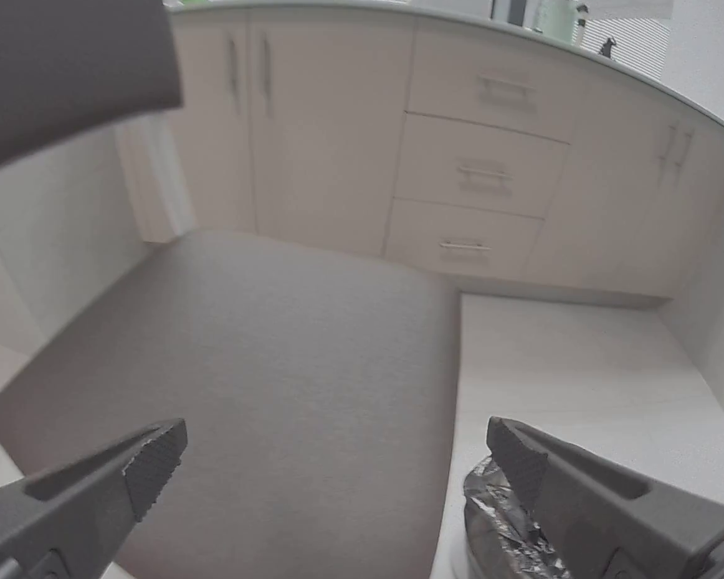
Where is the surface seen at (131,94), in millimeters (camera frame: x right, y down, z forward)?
(-216, -184, 225)

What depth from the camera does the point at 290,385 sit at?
27.4 cm

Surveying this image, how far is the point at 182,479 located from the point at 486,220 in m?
0.92

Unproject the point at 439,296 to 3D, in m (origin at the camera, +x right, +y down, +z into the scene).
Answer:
(0.094, 0.008, 0.390)

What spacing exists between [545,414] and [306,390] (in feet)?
2.49

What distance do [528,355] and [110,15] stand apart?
3.729 feet

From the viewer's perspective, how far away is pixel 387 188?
85.1 centimetres

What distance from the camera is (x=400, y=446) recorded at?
238mm

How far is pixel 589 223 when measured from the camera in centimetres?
87.8

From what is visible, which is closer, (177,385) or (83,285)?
(177,385)

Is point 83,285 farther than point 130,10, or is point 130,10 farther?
point 83,285

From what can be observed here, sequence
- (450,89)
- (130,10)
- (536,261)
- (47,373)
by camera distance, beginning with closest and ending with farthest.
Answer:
(130,10) < (47,373) < (450,89) < (536,261)

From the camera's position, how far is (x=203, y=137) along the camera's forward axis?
759 millimetres

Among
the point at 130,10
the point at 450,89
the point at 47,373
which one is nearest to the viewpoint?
the point at 130,10

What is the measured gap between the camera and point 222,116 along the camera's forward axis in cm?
72.6

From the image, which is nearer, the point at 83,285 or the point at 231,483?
the point at 231,483

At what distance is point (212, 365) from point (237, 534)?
0.501 ft

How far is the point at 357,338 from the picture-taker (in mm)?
326

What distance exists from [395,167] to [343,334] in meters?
0.62

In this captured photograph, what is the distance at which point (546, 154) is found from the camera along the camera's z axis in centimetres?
76.3

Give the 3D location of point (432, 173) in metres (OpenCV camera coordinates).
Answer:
(0.191, -0.305, 0.817)

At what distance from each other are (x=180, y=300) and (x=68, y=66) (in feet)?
0.89

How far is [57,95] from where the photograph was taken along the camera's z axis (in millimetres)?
155
